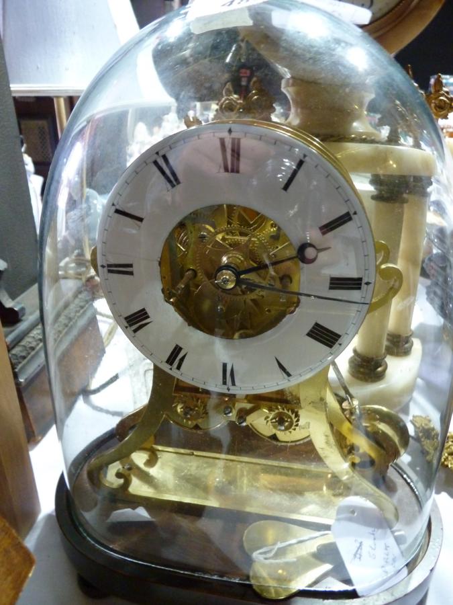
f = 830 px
### Which measures more along its longest side: the gold-colored brass plate located at 229,485 or the white price tag located at 367,546?
The gold-colored brass plate.

### Which is at a greater distance from the camera, the gold-colored brass plate located at 229,485 or the white enamel clock dial located at 236,256?
The gold-colored brass plate.

### How wide is the brass gear train located at 237,253 where the fingers would close on it?
0.062 meters.

### How wide do my fingers need to spread to hold the white price tag located at 367,546?
0.026 meters.

### What would you say the width of the brass gear located at 283,419 is?
0.016 meters.

### Tell me if the white enamel clock dial located at 236,256 would slide into a 0.2 meters opening without touching the sides.
Yes.

